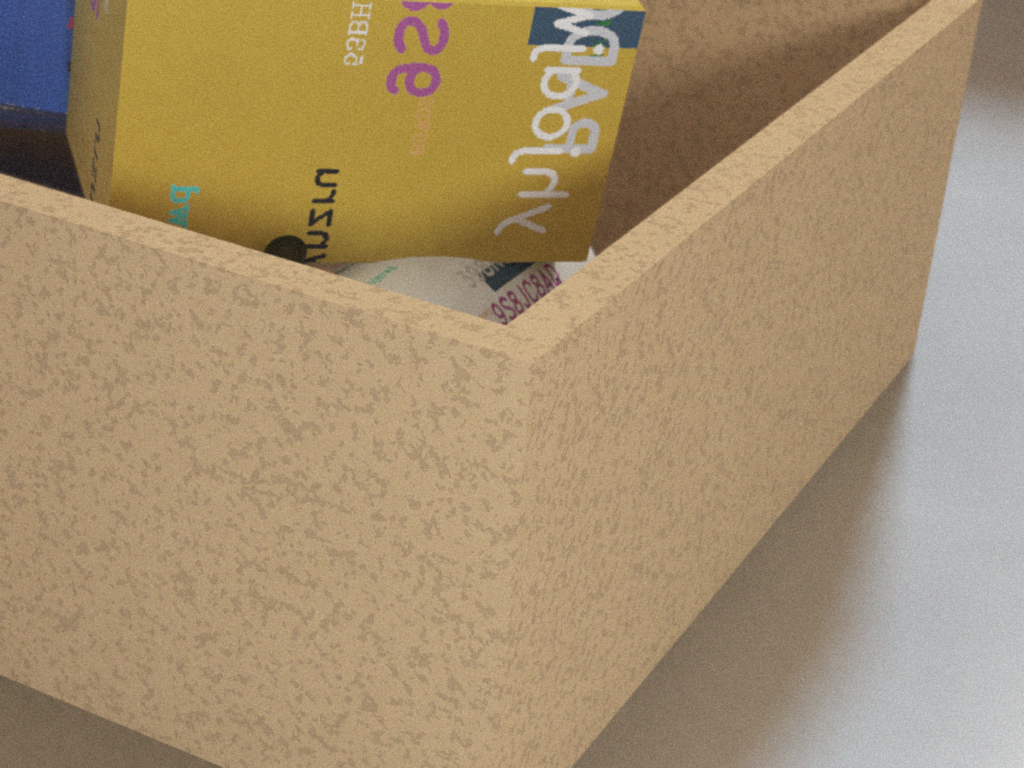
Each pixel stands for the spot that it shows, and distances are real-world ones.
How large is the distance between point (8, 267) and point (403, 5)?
0.403 ft

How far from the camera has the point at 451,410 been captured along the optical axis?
1.268 ft

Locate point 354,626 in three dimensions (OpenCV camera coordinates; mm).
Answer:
(-32, 49, 419)

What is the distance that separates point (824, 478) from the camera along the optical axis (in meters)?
0.591

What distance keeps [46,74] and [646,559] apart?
0.216 meters

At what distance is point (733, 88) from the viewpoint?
2.140 feet

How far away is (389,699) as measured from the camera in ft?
1.385

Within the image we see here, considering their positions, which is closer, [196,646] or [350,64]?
[196,646]

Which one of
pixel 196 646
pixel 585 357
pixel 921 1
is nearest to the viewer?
pixel 585 357

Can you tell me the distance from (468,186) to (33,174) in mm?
262

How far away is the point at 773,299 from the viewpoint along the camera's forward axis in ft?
1.654

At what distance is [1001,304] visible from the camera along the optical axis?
2.334 ft

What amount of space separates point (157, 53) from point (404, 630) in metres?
0.156

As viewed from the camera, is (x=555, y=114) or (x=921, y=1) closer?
(x=555, y=114)

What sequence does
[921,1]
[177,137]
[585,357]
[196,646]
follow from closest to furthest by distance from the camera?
[585,357], [196,646], [177,137], [921,1]

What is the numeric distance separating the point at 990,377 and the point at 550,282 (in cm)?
17.8

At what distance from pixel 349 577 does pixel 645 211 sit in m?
0.297

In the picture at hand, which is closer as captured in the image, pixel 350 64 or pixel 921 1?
pixel 350 64

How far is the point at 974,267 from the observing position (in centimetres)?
73.8

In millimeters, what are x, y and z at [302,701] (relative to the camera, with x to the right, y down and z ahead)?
(-44, 67, 434)

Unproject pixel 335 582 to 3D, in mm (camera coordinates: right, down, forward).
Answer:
(-36, 40, 417)

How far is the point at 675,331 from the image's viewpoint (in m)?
0.443

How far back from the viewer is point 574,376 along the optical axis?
39.5cm
